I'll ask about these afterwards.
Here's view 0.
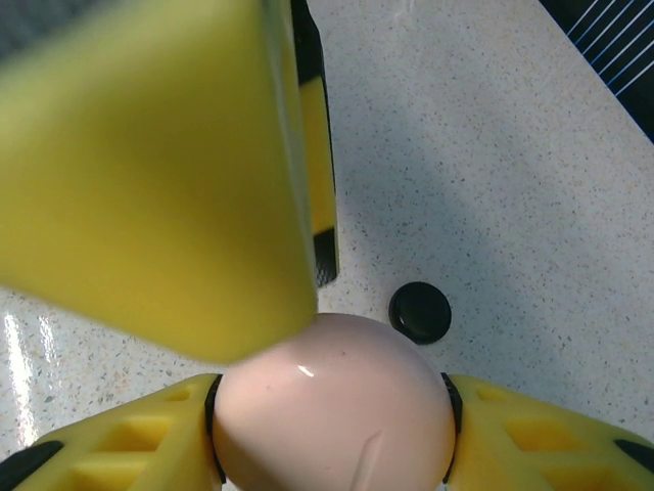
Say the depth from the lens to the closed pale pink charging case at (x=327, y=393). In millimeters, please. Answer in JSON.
{"answer_mm": 71}
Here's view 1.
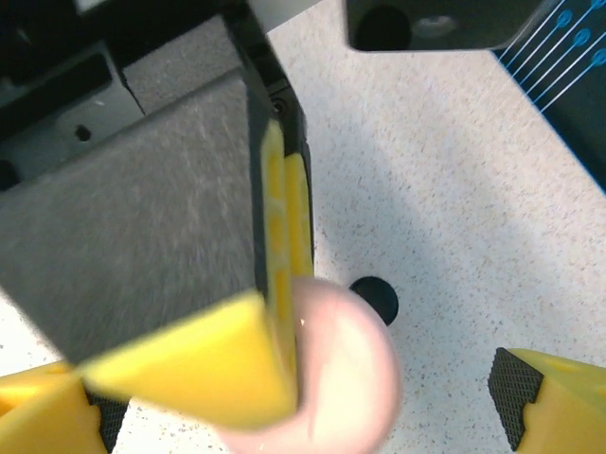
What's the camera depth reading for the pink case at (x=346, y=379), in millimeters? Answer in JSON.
{"answer_mm": 81}
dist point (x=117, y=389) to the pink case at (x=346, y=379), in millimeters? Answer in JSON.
{"answer_mm": 45}
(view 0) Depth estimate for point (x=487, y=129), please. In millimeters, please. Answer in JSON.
{"answer_mm": 425}
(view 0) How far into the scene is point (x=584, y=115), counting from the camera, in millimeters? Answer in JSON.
{"answer_mm": 464}
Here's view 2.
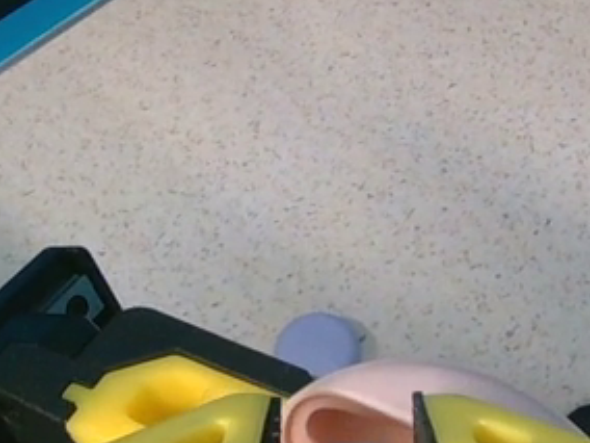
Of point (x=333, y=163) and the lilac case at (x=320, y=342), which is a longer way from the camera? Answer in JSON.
{"answer": "point (x=333, y=163)"}
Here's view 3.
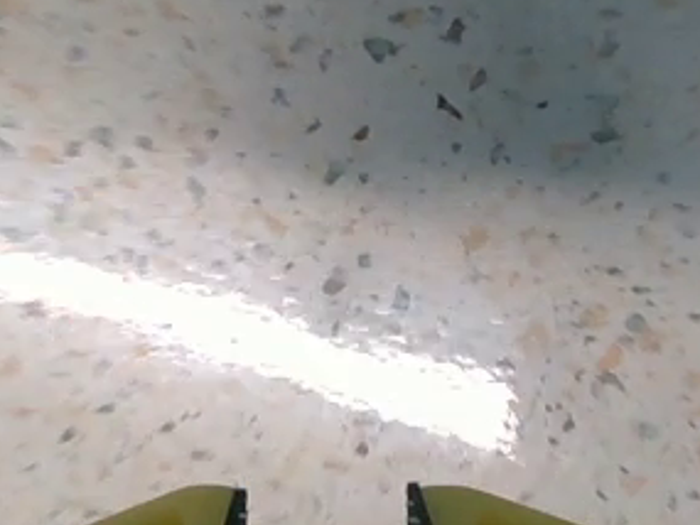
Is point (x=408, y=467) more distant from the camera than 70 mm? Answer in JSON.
{"answer": true}
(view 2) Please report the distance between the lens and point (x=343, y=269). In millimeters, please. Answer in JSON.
{"answer_mm": 518}
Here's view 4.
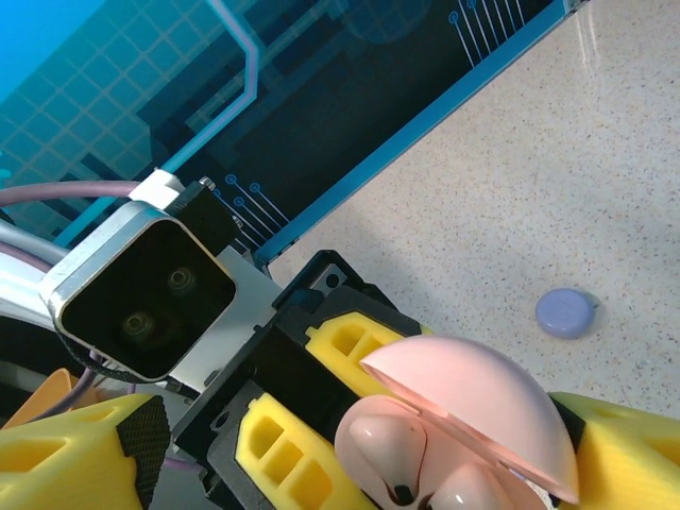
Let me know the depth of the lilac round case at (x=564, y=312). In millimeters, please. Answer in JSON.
{"answer_mm": 386}
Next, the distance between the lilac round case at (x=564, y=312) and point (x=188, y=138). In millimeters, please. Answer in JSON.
{"answer_mm": 557}
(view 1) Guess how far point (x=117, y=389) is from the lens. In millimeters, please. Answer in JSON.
{"answer_mm": 63}
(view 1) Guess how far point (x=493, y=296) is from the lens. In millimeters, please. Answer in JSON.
{"answer_mm": 381}
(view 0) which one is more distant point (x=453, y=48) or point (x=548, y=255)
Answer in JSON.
{"answer": "point (x=453, y=48)"}
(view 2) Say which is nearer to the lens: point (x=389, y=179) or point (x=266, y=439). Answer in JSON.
{"answer": "point (x=266, y=439)"}
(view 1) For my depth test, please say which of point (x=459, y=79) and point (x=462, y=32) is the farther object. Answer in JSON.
{"answer": "point (x=459, y=79)"}
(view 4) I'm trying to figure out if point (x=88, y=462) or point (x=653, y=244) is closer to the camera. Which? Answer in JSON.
{"answer": "point (x=88, y=462)"}
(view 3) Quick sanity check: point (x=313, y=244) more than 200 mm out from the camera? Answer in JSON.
{"answer": false}
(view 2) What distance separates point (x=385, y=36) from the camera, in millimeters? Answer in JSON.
{"answer_mm": 642}
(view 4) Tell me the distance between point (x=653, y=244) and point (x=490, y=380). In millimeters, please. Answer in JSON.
{"answer_mm": 422}
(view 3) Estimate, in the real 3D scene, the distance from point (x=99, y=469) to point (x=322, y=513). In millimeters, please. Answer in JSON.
{"answer_mm": 36}
